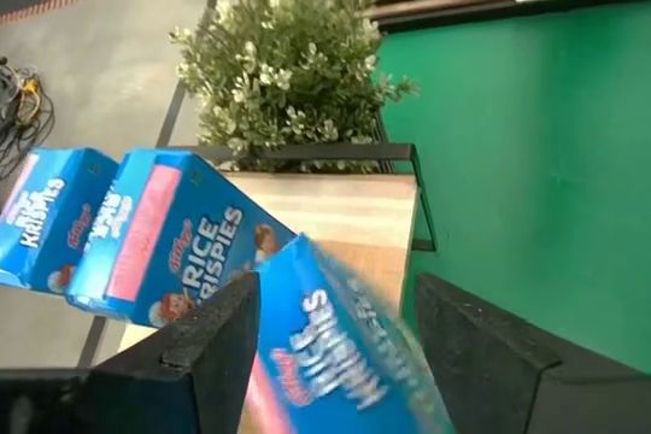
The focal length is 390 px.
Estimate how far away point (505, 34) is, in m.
0.429
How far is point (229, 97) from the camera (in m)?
0.265
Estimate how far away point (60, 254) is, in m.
0.184
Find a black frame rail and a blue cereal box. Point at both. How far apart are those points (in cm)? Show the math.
Black frame rail: pixel (386, 152), depth ≈ 23.3 cm
Blue cereal box: pixel (29, 257), depth ≈ 17.5 cm
Difference in the image plane ≈ 18.3 cm
Depth difference = 23.3 − 17.5 = 5.8 cm
Distance = √(difference in the image plane² + depth difference²) = √(18.3² + 5.8²) = 19.2 cm
